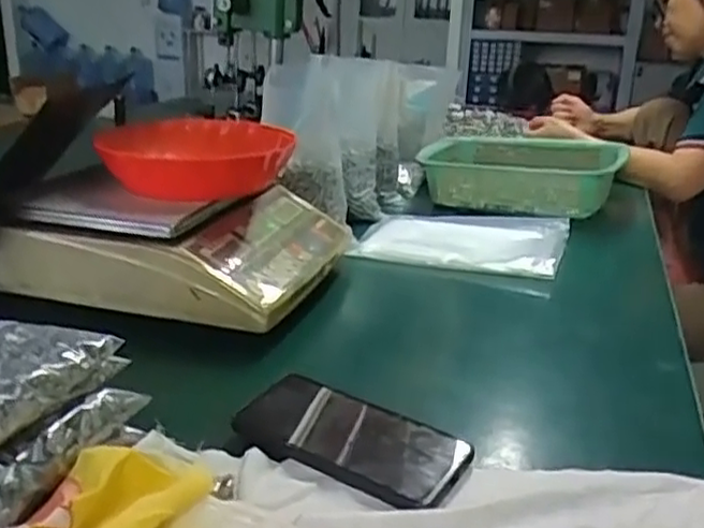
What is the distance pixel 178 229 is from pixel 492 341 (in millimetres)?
309

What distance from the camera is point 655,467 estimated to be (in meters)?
0.50

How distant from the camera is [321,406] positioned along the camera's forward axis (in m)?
0.55

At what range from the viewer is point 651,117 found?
138.8cm

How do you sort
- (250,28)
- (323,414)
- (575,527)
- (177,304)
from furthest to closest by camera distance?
(250,28) > (177,304) > (323,414) > (575,527)

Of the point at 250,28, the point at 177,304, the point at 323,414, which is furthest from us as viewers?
the point at 250,28

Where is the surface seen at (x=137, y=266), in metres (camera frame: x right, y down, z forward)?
(-0.196, 0.002, 0.669)

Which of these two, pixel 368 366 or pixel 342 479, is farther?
pixel 368 366

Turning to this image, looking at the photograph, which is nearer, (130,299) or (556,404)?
(556,404)

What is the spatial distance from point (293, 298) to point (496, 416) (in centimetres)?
23.3

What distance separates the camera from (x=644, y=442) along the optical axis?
534mm

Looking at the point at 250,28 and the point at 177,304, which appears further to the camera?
the point at 250,28

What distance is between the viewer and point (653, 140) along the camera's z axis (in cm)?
141.5

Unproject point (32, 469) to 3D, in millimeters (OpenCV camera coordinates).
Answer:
(-183, 118, 419)

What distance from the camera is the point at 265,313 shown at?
0.65 meters

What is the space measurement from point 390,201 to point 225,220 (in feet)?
1.38

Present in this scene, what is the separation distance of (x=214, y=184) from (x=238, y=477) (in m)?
0.31

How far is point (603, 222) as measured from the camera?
44.15 inches

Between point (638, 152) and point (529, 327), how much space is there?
1.936 ft

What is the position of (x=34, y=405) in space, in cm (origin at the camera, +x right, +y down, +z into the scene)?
(-18.3, 8.1, 42.1)

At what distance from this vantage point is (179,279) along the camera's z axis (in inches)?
26.10

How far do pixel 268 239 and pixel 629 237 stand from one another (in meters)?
0.65

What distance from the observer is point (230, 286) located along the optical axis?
2.173ft
